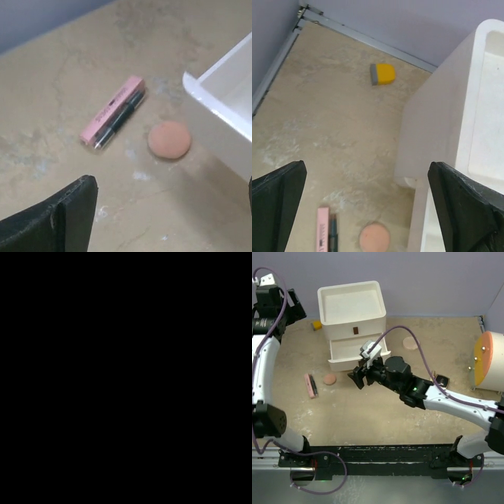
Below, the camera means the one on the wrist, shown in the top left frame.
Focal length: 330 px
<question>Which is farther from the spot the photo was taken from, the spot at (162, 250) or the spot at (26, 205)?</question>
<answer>The spot at (26, 205).</answer>
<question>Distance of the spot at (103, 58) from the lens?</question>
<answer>Approx. 55.7 centimeters.</answer>
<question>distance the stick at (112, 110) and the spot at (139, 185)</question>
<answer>Approx. 11.6 centimeters.</answer>
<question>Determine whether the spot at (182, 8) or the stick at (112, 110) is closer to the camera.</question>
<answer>The stick at (112, 110).</answer>
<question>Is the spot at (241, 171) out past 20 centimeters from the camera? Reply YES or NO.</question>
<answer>YES.</answer>
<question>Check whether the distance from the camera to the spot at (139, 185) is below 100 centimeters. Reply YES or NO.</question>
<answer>YES.</answer>
